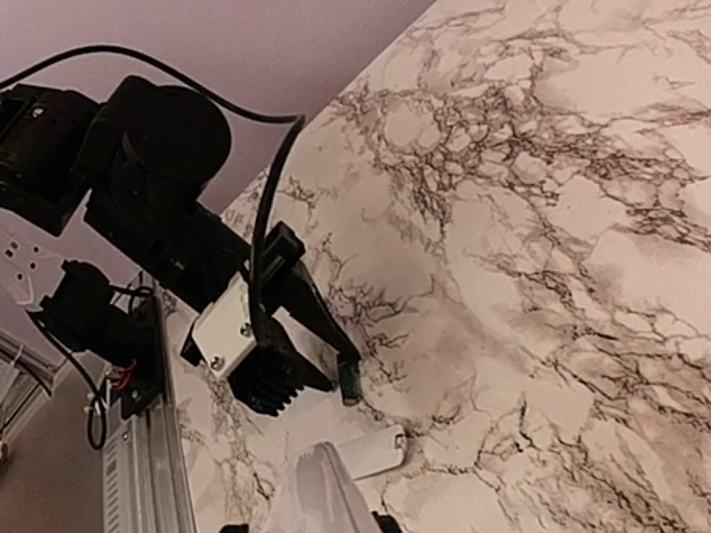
The range from the camera to the spot at pixel (x=671, y=66) is 0.338 meters.
Of the spot at pixel (x=438, y=192) and the spot at pixel (x=703, y=141), the more remote from the camera is the spot at pixel (x=438, y=192).
The distance from the spot at pixel (x=357, y=362) to the spot at pixel (x=671, y=66) is 0.322 meters.
Along the camera's viewing axis, the spot at pixel (x=357, y=362) is 0.375 meters out.
The range from the camera to the spot at pixel (x=293, y=298) is 0.325 meters.
The depth of the spot at pixel (x=384, y=501) is 0.292 meters.
